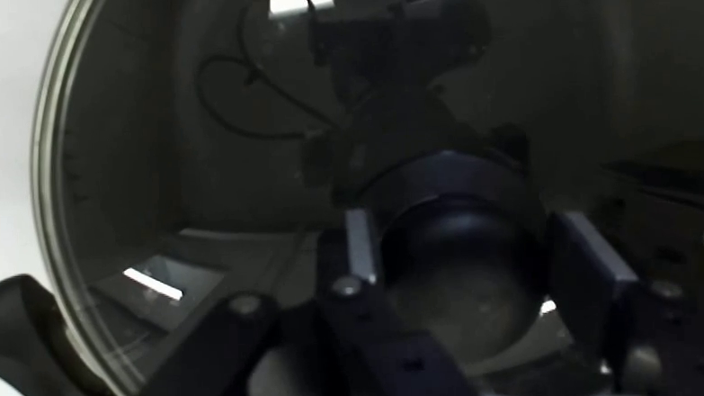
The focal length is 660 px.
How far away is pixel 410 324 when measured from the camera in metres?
0.165

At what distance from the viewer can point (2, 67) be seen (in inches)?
11.96

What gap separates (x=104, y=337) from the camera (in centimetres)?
23.9

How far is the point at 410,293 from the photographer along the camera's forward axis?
162 millimetres

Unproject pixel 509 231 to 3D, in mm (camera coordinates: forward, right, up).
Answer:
(163, 39, -8)

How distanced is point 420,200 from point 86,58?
11.7cm

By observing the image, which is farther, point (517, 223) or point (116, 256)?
point (116, 256)

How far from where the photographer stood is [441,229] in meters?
0.161

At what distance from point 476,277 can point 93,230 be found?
14.9 cm

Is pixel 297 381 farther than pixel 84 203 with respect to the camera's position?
No

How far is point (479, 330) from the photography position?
165mm

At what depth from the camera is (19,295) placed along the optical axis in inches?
9.56

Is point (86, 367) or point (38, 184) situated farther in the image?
point (86, 367)

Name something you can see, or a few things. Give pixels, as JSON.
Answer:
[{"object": "glass lid", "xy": [195, 161]}]

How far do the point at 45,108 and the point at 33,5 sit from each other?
112mm

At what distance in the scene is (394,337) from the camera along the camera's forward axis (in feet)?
0.341

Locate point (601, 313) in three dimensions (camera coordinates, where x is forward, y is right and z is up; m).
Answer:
(0.139, 0.052, -0.024)

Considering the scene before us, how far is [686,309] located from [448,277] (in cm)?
5.3
